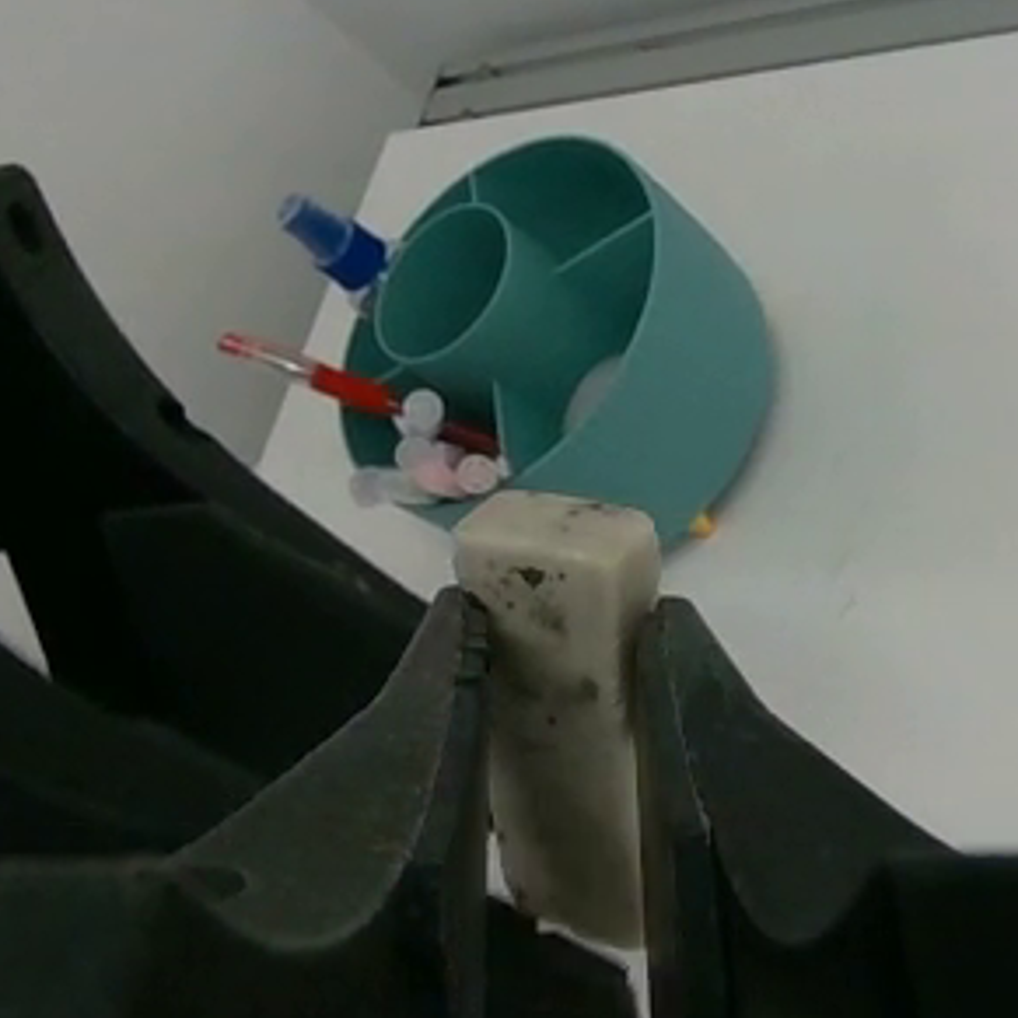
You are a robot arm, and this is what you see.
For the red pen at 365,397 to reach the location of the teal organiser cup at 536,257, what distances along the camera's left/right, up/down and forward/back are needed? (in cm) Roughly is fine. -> right by 6 centimetres; up by 5 centimetres; back by 4 centimetres
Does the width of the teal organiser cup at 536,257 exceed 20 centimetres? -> no
